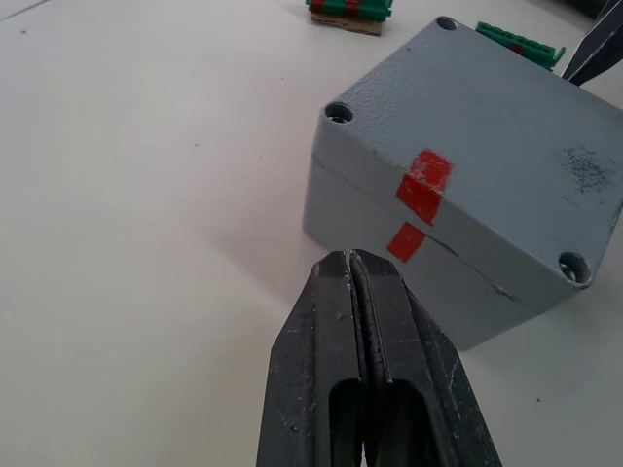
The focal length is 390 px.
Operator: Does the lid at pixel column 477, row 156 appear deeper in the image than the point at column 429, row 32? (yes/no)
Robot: no
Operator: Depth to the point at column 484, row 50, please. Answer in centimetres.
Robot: Roughly 13.0 cm from the viewpoint.
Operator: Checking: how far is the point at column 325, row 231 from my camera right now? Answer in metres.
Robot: Looks like 0.137 m.
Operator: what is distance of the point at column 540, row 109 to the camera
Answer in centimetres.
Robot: Around 11.7 cm.
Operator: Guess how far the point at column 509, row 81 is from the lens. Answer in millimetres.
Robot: It's roughly 123 mm from the lens.
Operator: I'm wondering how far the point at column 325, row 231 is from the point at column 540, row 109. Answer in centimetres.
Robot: Straight line: 7.9 cm.
